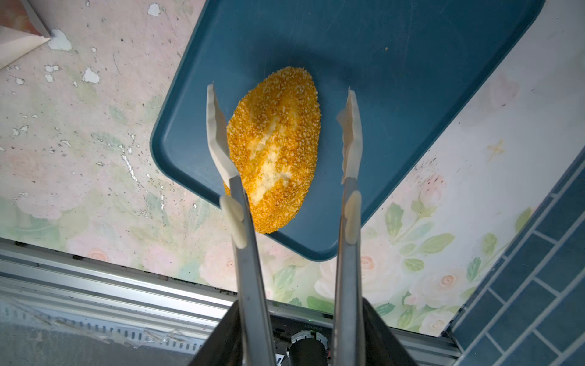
Relative to the camera, what is the 3D location of the seeded oval loaf? Give three values in centimetres along the axes x right, y down, z forward. (-1.9, -5.5, 17.7)
